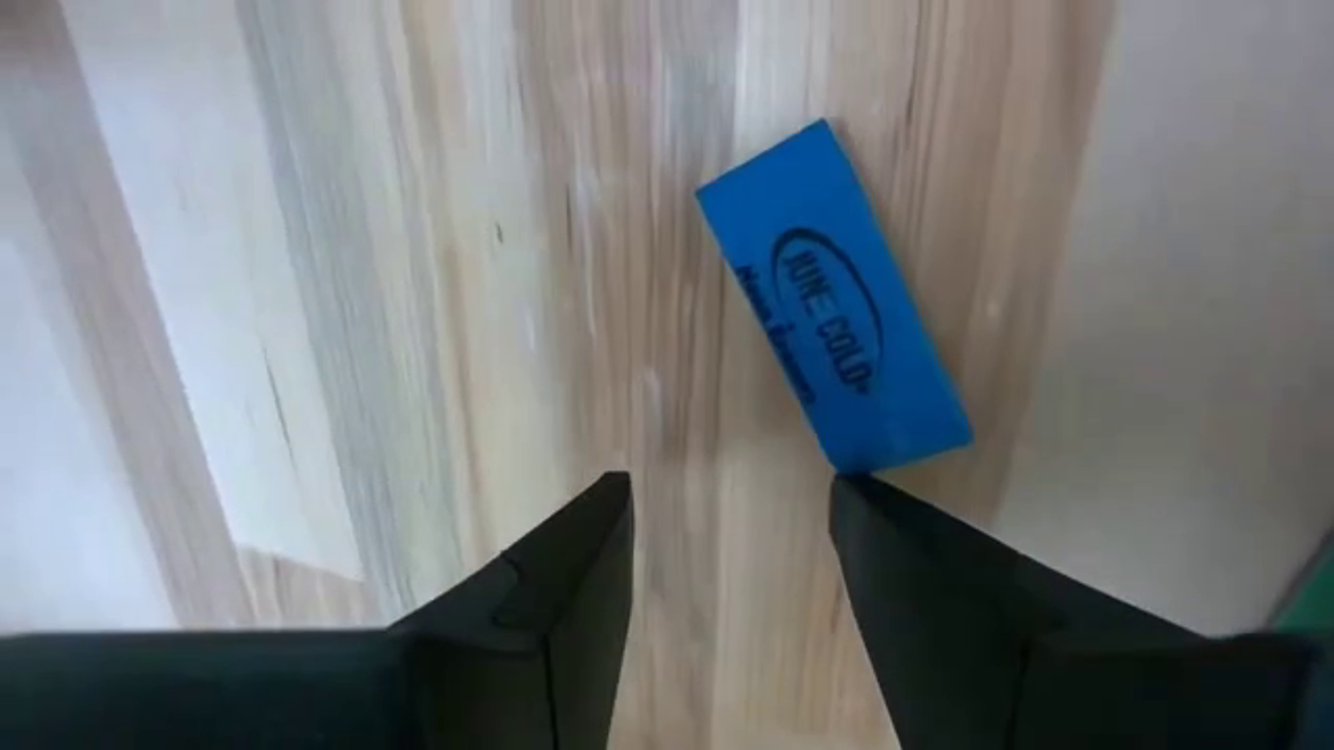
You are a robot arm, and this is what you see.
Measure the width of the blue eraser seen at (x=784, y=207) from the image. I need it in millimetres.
Probably around 20mm.
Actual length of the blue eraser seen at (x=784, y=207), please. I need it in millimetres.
I'd guess 49mm.
